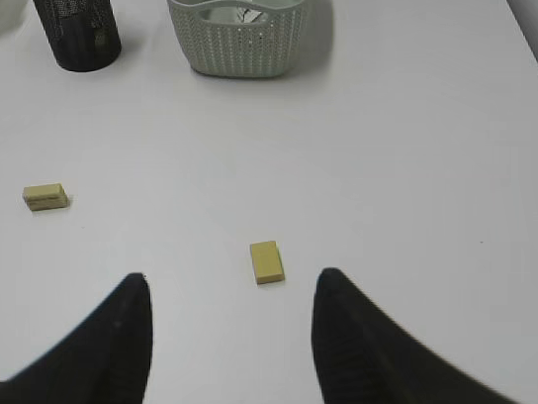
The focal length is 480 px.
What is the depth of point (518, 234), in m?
0.390
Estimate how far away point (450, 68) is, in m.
0.521
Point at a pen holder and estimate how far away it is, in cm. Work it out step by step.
Pixel: (76, 15)
Edges: (46, 33), (113, 16)
Span in the image = sqrt((113 - 46)^2 + (33 - 16)^2) = 69 px
Physical span: about 7.4 cm
Distance = focal length * physical span / span in the image = 480 * 7.4 / 69 = 51.5 cm
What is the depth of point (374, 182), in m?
0.431
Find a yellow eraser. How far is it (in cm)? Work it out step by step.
Pixel: (266, 255)
Edges: (263, 243), (271, 281)
Span in the image = sqrt((271 - 263)^2 + (281 - 243)^2) = 39 px
Physical span: about 3.1 cm
Distance = focal length * physical span / span in the image = 480 * 3.1 / 39 = 38.2 cm
